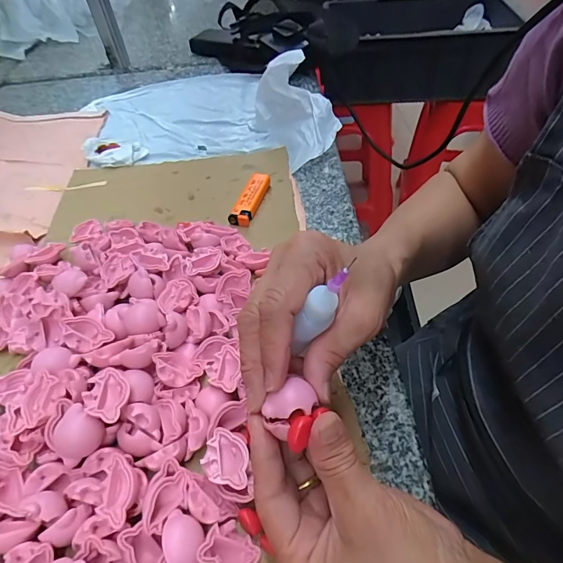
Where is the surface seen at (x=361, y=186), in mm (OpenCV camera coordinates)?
(380, -450, 1904)

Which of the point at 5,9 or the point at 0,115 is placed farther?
the point at 5,9

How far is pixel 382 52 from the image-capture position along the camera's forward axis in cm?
105.9

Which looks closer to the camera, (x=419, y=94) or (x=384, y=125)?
(x=419, y=94)

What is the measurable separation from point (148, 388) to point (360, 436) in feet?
0.496

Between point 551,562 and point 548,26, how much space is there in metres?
0.334

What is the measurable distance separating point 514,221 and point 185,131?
47.2 centimetres

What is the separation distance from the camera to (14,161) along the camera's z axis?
0.542 meters

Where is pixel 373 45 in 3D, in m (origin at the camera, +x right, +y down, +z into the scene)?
(0.236, -0.605, 1.038)

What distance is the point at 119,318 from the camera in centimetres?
31.9

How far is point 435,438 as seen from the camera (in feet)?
1.243

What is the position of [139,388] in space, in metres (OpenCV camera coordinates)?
(-0.098, 0.075, 0.274)

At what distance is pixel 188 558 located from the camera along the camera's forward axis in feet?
0.690

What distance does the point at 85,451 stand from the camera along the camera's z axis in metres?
0.246

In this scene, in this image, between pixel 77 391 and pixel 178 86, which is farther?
pixel 178 86

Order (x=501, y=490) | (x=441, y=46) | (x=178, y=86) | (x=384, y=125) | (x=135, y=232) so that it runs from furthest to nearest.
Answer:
(x=384, y=125) → (x=441, y=46) → (x=178, y=86) → (x=135, y=232) → (x=501, y=490)

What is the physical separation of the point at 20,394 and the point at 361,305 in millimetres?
232

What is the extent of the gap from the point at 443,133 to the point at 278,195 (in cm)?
102.5

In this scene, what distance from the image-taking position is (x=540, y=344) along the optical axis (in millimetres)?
230

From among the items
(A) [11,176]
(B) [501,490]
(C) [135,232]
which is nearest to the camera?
(B) [501,490]

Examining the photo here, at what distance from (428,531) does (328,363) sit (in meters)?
0.089

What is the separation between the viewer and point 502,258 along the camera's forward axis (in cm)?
26.4

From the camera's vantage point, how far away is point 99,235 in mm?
412
